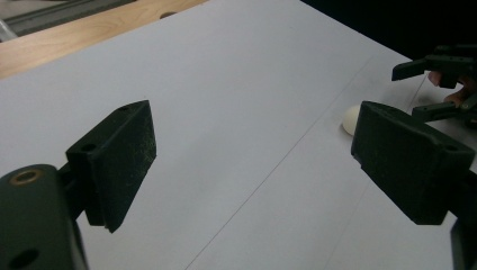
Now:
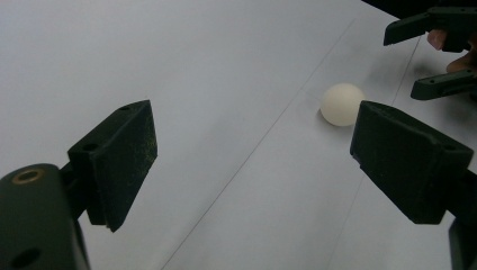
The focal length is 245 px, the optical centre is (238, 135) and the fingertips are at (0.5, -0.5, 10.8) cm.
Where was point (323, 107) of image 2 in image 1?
[344, 122]
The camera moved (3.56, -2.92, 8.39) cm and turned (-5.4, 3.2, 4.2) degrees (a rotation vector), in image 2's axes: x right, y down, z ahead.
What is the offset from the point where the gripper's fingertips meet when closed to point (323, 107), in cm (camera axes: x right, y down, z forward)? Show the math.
In image 1: (344, 122)
Lens distortion: small
Corrected for the turn = (344, 122) rotated by (5.4, -3.2, -4.2) degrees = (327, 92)
Disparity in y = 92 - 107 = -15 px
Pixels from centre = 92 - 135 = -43 px
Depth = (focal length * move down - pixels from centre * move ahead) / disparity = (245 * (-2.92) - (-43) * 8.39) / (-15) = (-715.4 - (-360.77)) / (-15) = -354.63 / (-15) = 23.6 cm
Right of the camera = (x - centre x) * depth / focal length = (323 - 238) * 23.6 / 245 = 8.2 cm
Down from the camera = (y - centre y) * depth / focal length = (107 - 135) * 23.6 / 245 = -2.7 cm
From the fingertips = (right, down, depth) - fingertips = (8.2, -2.7, 23.6) - (0.5, -0.5, 10.8) = (7.7, -2.2, 12.8) cm
Would the fingertips close on that exact spot? no
